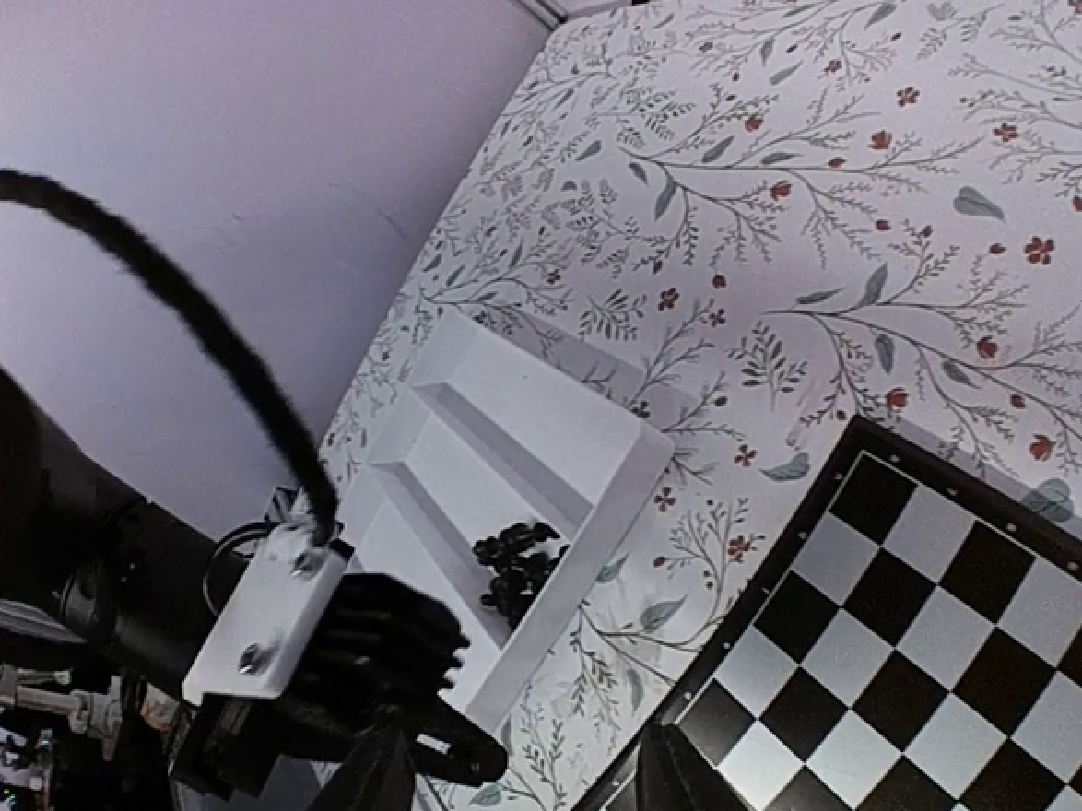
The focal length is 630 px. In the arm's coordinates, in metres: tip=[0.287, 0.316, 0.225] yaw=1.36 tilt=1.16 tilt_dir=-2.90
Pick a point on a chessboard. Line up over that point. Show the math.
Chessboard: at (891, 695)
Spot straight below the gripper: (860, 724)
Offset right in the picture ≈ 0.015 m
Offset up in the picture ≈ 0.008 m
Picture right, in the arm's axes = (cos(yaw), sin(yaw)) = (cos(1.36), sin(1.36)) = (0.209, 0.978)
Picture up, in the arm's axes = (-sin(yaw), cos(yaw)) = (-0.978, 0.209)
Move = offset right · picture right + offset up · picture up = 0.015 · (0.209, 0.978) + 0.008 · (-0.978, 0.209) = (-0.005, 0.016) m
Target = tip + move = (0.287, 0.316) + (-0.005, 0.016) = (0.282, 0.332) m
Distance to move = √((-0.005)² + 0.016²) = 0.017 m
Lined up before the move (within 0.02 m)? 0.017 < 0.02, so yes
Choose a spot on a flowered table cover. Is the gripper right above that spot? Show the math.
Flowered table cover: at (769, 216)
Spot straight below the gripper: (860, 724)
Offset right in the picture ≈ 0.020 m (measured in the arm's xy plane; from this camera angle, the point appears left of the landing spot)
Offset up in the picture ≈ 0.293 m
Picture right, in the arm's axes = (cos(yaw), sin(yaw)) = (cos(1.36), sin(1.36)) = (0.209, 0.978)
Picture up, in the arm's axes = (-sin(yaw), cos(yaw)) = (-0.978, 0.209)
Move = offset right · picture right + offset up · picture up = 0.020 · (0.209, 0.978) + 0.293 · (-0.978, 0.209) = (-0.282, 0.081) m
Target = tip + move = (0.287, 0.316) + (-0.282, 0.081) = (0.005, 0.397) m
Distance to move = √((-0.282)² + 0.081²) = 0.293 m
Lined up (within 0.02 m)? 0.293 ≥ 0.02, so no
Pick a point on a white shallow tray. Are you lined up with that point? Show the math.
White shallow tray: at (494, 443)
Spot straight below the gripper: (860, 724)
Offset right in the picture ≈ -0.231 m
Offset up in the picture ≈ 0.236 m
Picture right, in the arm's axes = (cos(yaw), sin(yaw)) = (cos(1.36), sin(1.36)) = (0.209, 0.978)
Picture up, in the arm's axes = (-sin(yaw), cos(yaw)) = (-0.978, 0.209)
Move = offset right · picture right + offset up · picture up = -0.231 · (0.209, 0.978) + 0.236 · (-0.978, 0.209) = (-0.279, -0.177) m
Target = tip + move = (0.287, 0.316) + (-0.279, -0.177) = (0.008, 0.139) m
Distance to move = √((-0.279)² + (-0.177)²) = 0.330 m
Lined up (within 0.02 m)? 0.330 ≥ 0.02, so no
